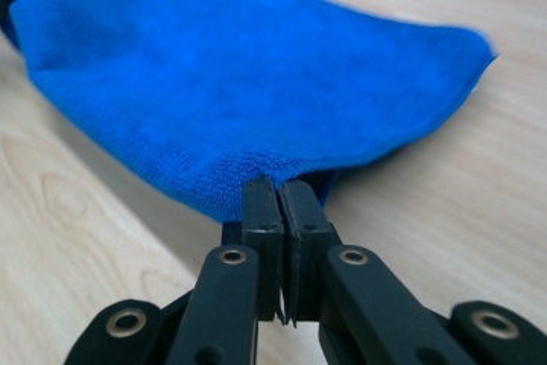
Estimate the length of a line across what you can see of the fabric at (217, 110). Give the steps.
True size ≈ 23.4 cm
Edge pixels: (61, 110), (455, 110)
Size in pixels = 455 − 61 = 394 px
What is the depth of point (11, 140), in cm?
22.3
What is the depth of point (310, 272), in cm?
7.6
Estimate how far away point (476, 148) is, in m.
0.184
